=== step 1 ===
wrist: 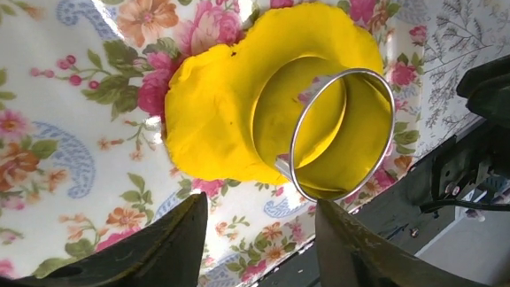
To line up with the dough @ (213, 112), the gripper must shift left.
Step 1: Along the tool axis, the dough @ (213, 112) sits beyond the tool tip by 2.1 inches.
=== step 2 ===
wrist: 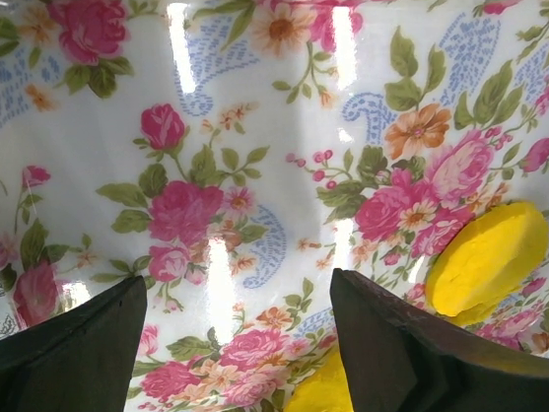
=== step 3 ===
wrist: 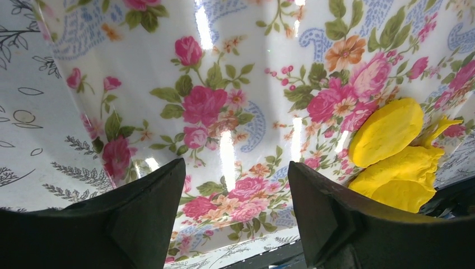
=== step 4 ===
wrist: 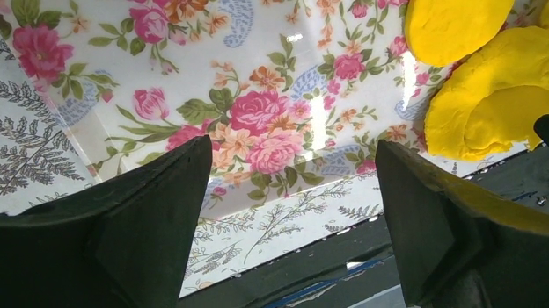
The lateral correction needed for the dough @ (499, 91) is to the right.
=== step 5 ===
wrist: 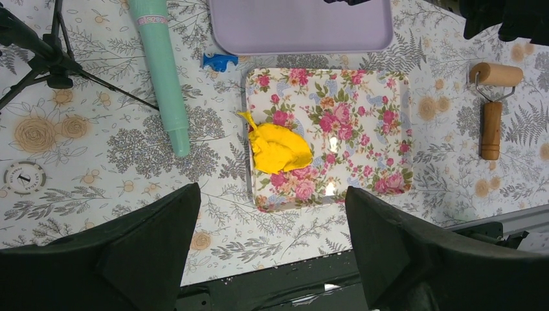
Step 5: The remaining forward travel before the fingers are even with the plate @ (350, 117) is 10.6 inches.
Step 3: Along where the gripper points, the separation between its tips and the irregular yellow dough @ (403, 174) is 1.4 inches.
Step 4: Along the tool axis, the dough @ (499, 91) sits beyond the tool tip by 2.8 inches.
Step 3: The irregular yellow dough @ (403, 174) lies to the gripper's right.
